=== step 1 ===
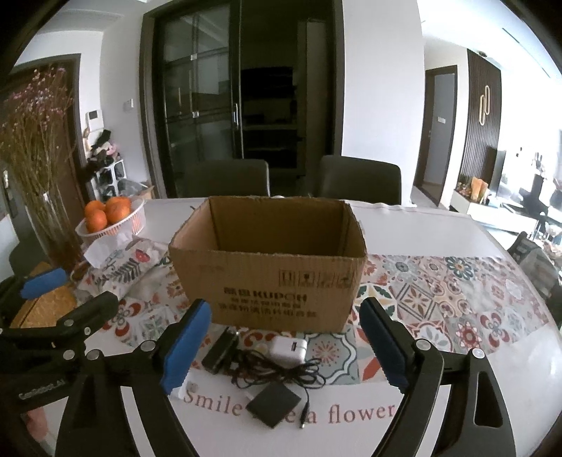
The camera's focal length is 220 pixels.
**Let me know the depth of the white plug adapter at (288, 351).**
approximately 23.4 centimeters

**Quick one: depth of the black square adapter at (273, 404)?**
approximately 18.8 centimeters

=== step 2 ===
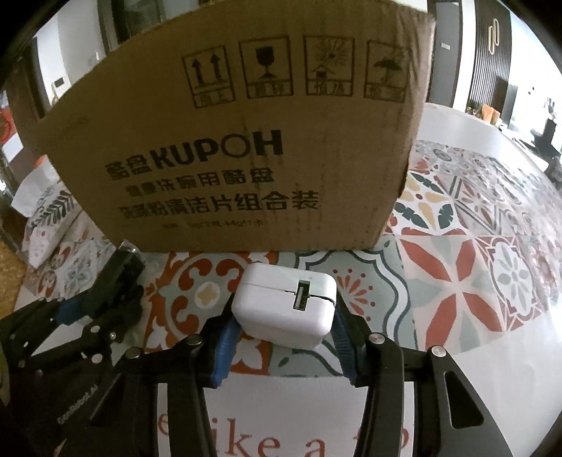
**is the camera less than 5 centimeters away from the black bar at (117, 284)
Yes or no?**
no

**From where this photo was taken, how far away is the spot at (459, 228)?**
approximately 15.2 centimeters

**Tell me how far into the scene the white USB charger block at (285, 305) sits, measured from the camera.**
approximately 8.5 centimeters

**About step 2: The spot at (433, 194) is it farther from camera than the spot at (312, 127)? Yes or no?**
yes

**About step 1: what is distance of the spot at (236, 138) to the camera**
approximately 144.4 centimeters

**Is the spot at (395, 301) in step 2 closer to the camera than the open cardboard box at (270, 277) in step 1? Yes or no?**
yes

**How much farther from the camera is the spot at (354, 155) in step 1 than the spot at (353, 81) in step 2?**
129.5 centimeters

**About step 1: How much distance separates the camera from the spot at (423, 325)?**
approximately 29.1 centimeters

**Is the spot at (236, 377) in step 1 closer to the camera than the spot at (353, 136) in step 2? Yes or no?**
no

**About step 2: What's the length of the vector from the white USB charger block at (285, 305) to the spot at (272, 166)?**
approximately 6.0 centimeters

